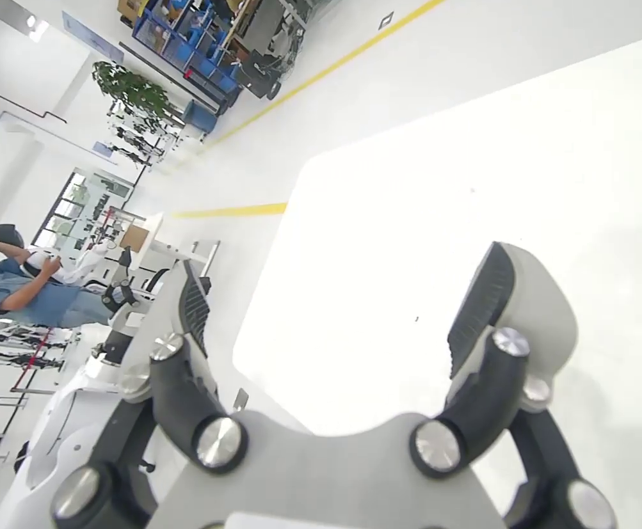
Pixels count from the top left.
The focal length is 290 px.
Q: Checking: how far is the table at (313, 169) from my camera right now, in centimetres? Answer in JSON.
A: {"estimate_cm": 77.2}
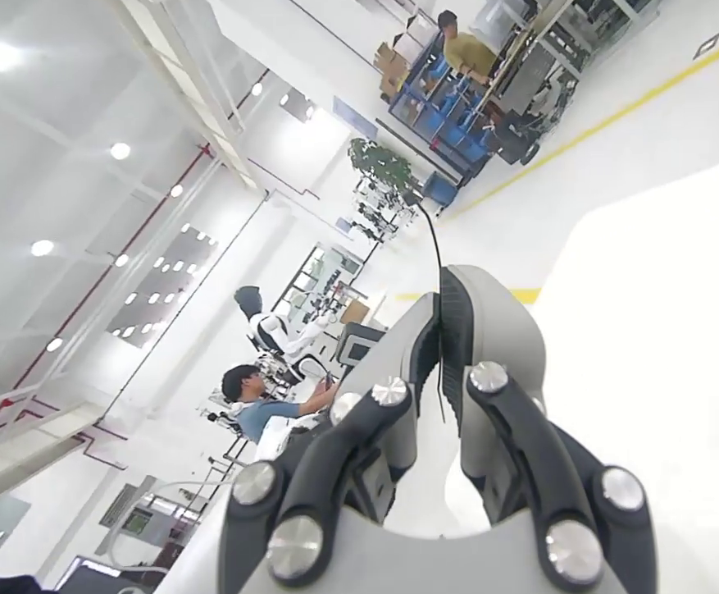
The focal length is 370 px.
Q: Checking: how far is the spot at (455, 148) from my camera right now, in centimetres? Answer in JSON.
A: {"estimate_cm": 487.9}
